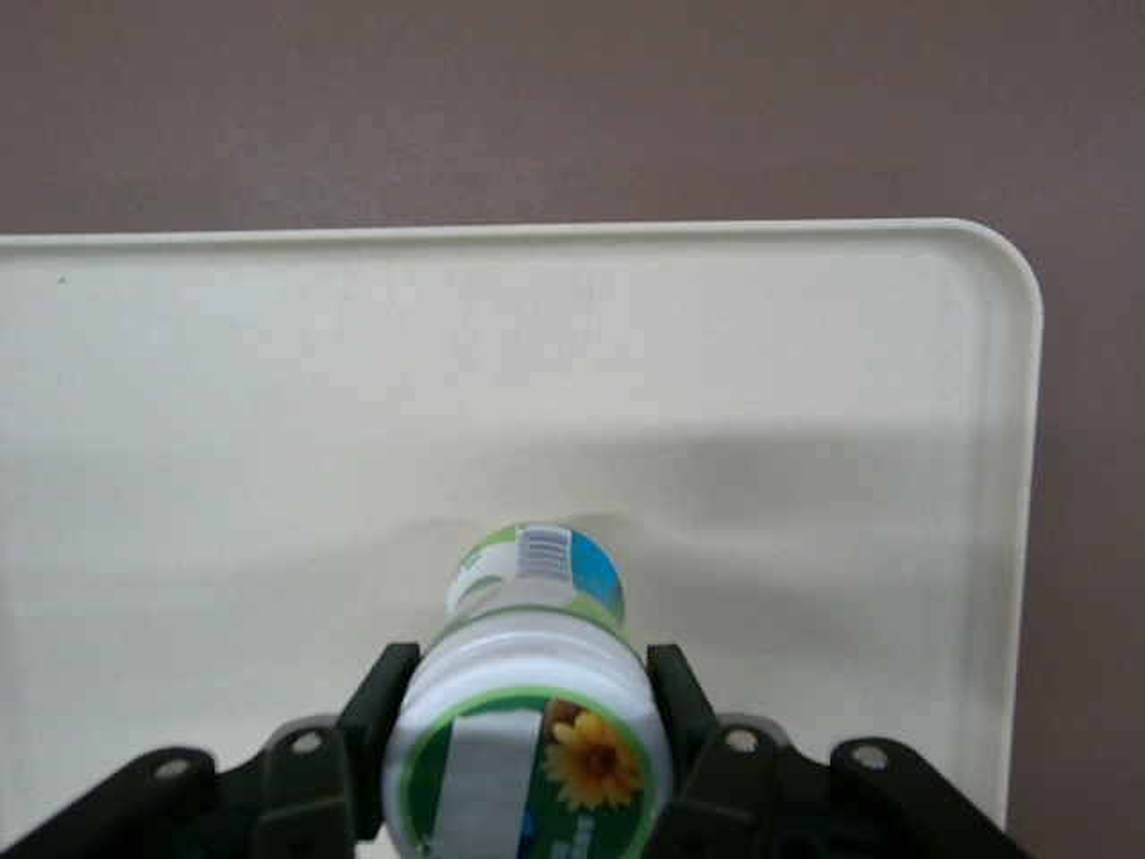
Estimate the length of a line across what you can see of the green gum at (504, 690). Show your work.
Physical size ≈ 4.5 cm
Opposite edges: (407, 690), (652, 690)
Size in the image = 652 - 407 = 245 px
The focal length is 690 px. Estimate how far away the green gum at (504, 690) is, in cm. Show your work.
Depth = focal length · physical size / size in the image = 690 · 4.5 / 245 = 12.7 cm
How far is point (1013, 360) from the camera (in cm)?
23.6
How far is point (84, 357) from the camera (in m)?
0.237
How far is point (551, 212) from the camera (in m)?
0.233
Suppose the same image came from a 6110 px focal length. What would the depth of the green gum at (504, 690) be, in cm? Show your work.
Depth = focal length · physical size / size in the image = 6110 · 4.5 / 245 = 112.2 cm
